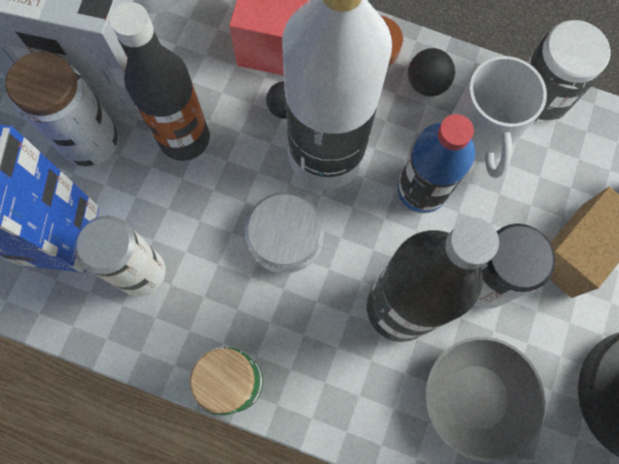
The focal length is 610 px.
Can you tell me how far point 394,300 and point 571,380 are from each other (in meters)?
0.28

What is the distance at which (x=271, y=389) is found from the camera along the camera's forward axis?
0.64 meters

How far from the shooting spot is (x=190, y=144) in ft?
2.21

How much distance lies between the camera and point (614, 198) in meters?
0.63

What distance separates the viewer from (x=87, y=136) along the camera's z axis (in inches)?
25.19

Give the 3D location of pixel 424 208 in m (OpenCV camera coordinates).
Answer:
(0.128, -0.027, 0.677)

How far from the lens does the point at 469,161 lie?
1.909ft

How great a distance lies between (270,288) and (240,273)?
0.04m

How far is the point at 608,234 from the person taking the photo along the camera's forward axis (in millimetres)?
623

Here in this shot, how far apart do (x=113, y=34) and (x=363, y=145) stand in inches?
10.10

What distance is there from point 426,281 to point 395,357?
0.23 m

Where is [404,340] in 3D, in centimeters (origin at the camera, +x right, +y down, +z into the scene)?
(10.1, 11.5, 64.2)

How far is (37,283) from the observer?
67.1 cm

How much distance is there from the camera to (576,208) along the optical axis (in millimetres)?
699

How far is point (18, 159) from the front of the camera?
0.50 meters

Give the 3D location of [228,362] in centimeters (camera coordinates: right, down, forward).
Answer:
(-7.1, 11.4, 54.0)
